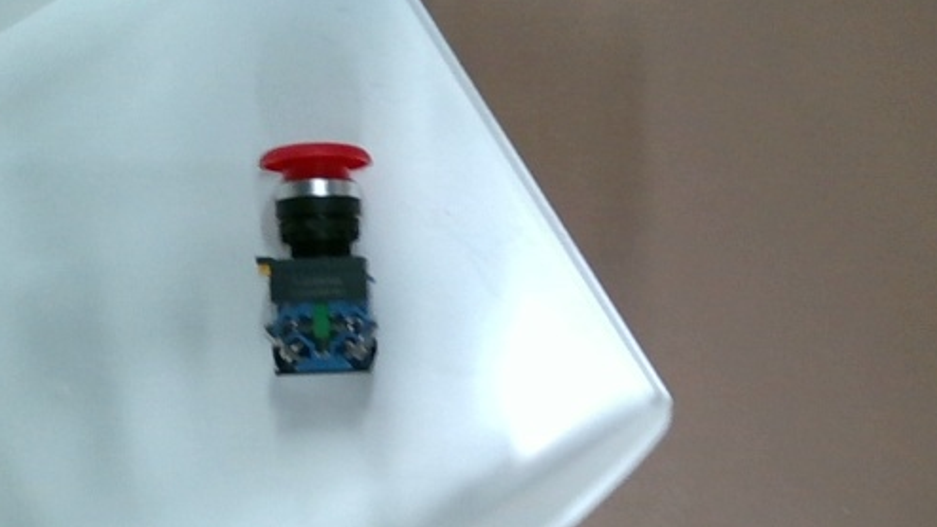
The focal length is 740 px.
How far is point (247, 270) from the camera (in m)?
0.279
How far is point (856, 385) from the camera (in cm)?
42.4
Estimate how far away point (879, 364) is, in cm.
42.4
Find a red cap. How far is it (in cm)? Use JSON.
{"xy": [308, 158], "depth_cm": 25.9}
